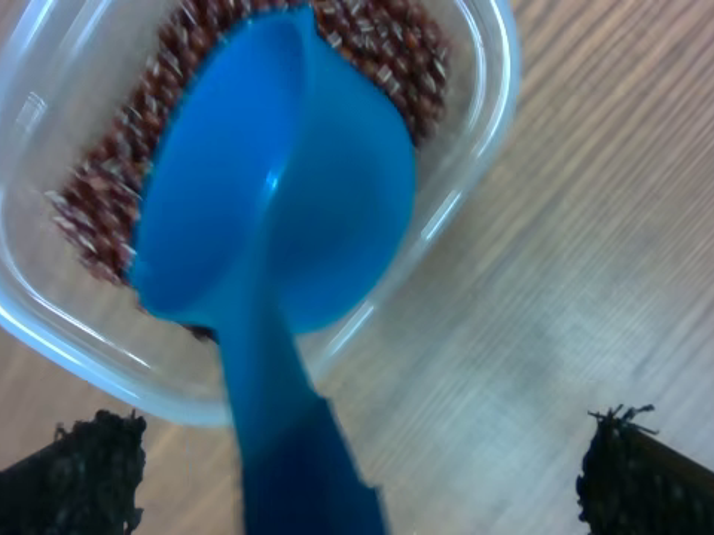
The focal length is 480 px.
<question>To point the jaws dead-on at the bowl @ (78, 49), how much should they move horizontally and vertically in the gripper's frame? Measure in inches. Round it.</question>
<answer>Move the gripper 4 in to the left and 3 in up.</answer>
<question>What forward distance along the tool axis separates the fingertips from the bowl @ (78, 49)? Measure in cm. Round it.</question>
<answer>Roughly 13 cm ahead of the tips.</answer>
